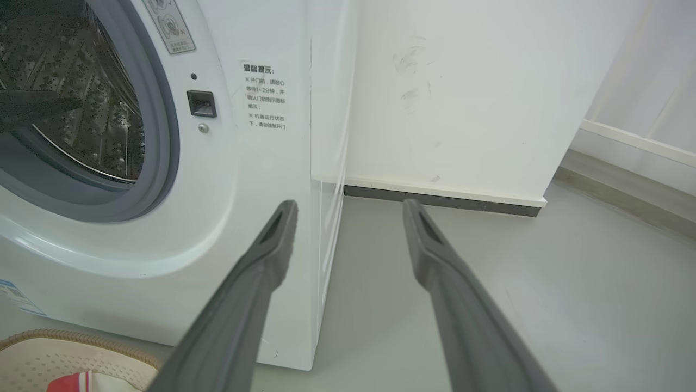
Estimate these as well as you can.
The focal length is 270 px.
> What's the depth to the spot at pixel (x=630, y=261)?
78.6 cm
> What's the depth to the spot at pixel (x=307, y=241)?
28.8 cm
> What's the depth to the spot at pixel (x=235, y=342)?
6.0 cm
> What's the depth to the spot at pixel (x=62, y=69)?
49.3 cm
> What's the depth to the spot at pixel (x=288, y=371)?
49.2 cm
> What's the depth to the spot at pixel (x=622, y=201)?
101.5 cm
